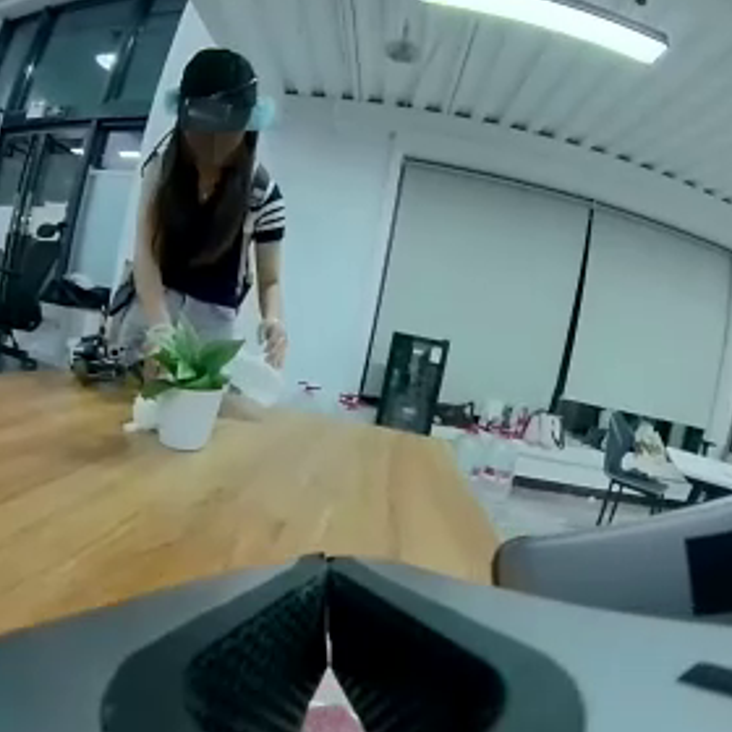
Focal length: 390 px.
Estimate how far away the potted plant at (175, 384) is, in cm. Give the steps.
Physical size ≈ 11.4 cm
Edge pixels: (150, 376), (220, 399)
Apparent size = √((220 − 150)² + (399 − 376)²) = 74 px
Depth = focal length × physical size / apparent size = 390 × 11.4 / 74 = 60.1 cm
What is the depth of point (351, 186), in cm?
330.7
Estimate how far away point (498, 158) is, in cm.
311.6
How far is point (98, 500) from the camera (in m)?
0.39
